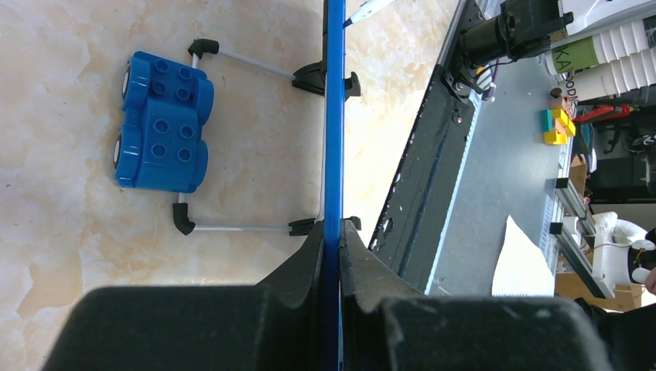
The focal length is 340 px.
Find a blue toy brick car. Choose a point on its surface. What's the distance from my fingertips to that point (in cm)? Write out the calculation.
Where the fingertips would meet: pixel (333, 229), depth: about 14.9 cm
Blue toy brick car: pixel (160, 150), depth: about 21.6 cm
Forward = object depth - fingertip depth = 21.6 - 14.9 = 6.7 cm
Right of the fingertips: about -11.3 cm
Down from the fingertips: about -4.2 cm
Total distance = sqrt(forward^2 + right^2 + down^2) = sqrt(6.7^2 + (-11.3)^2 + (-4.2)^2) = 13.8 cm
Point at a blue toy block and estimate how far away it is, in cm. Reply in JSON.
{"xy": [545, 114], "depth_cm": 78.4}
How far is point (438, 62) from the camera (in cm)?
51.2
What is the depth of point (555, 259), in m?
0.784
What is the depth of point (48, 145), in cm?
20.8
